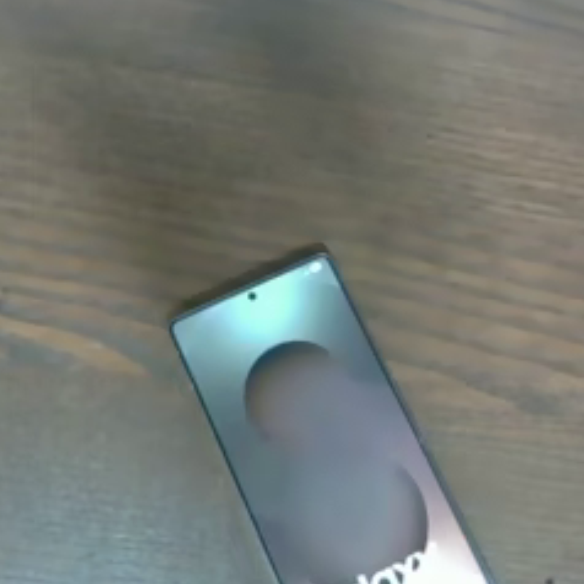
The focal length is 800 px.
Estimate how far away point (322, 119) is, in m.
0.39
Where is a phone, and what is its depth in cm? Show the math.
Position in the image: (376, 563)
Opposite edges: (248, 510), (412, 428)
Size in pixels = sqrt((412 - 248)^2 + (510 - 428)^2) = 183 px
Physical size ≈ 7.5 cm
Distance = focal length * physical size / size in pixels = 800 * 7.5 / 183 = 32.8 cm
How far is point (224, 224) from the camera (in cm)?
36.4
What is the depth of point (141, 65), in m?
0.39
